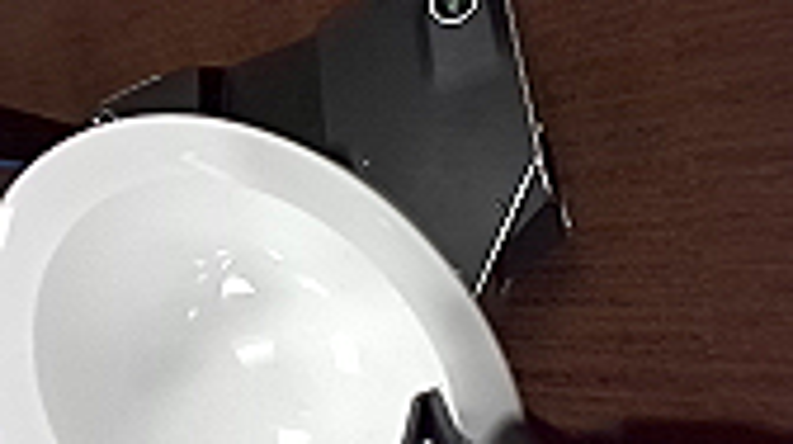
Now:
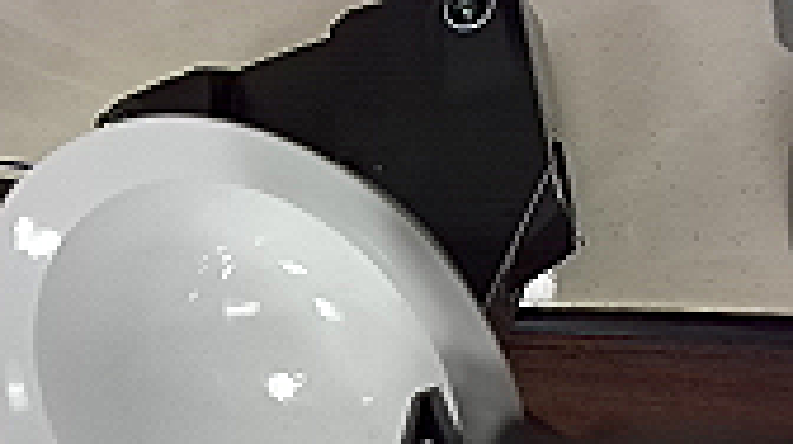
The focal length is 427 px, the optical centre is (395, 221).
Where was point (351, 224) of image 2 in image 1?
moved
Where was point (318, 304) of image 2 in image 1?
moved
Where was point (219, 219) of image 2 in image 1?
moved
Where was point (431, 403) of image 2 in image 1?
on the gripper
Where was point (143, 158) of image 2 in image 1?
moved
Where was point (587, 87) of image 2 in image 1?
out of view
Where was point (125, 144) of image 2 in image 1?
moved
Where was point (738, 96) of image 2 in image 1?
out of view
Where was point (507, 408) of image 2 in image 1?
on the gripper
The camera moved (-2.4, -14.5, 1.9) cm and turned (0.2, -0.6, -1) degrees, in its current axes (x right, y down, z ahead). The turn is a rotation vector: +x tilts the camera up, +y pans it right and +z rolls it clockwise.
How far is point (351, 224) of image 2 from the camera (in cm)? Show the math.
Match in image 1: it moved, so can't triangulate
Estimated depth ≈ 12.8 cm
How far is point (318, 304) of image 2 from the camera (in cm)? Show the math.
Match in image 1: it moved, so can't triangulate
Estimated depth ≈ 14.1 cm
